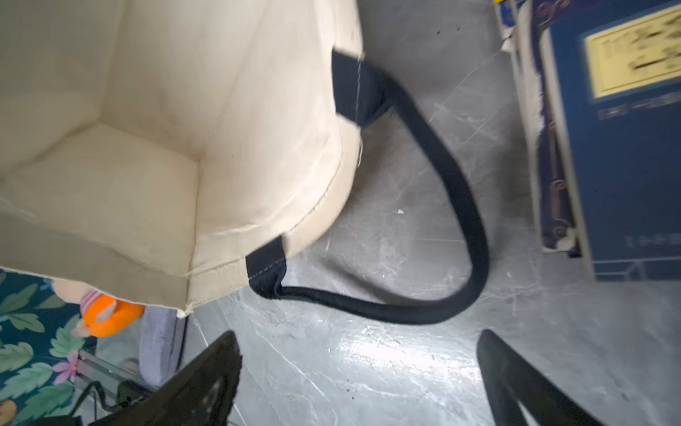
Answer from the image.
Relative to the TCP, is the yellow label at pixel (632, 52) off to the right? Yep.
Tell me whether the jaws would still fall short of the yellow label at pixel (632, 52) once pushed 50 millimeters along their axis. Yep.
